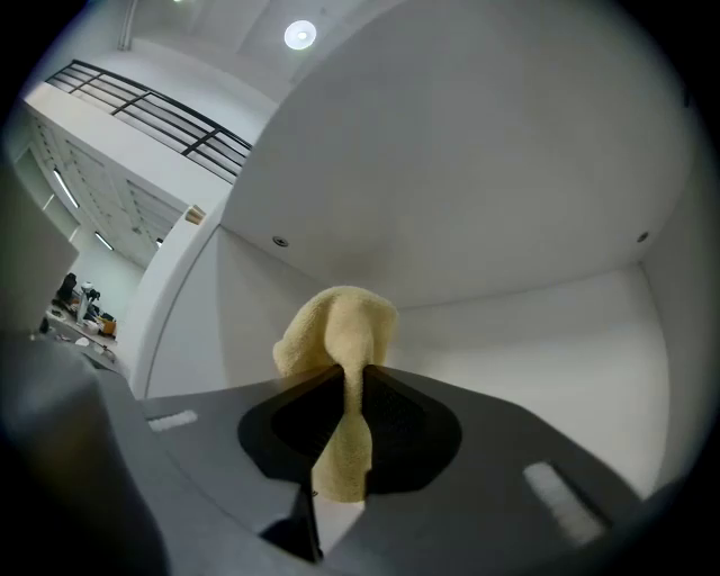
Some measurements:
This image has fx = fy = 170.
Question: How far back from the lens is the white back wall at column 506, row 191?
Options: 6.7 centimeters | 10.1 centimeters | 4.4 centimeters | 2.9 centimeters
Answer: 6.7 centimeters

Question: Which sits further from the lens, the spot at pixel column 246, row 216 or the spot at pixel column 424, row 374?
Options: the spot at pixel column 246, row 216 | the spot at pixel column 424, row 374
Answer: the spot at pixel column 424, row 374

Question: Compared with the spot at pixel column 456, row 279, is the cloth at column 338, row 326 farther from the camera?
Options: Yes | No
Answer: No

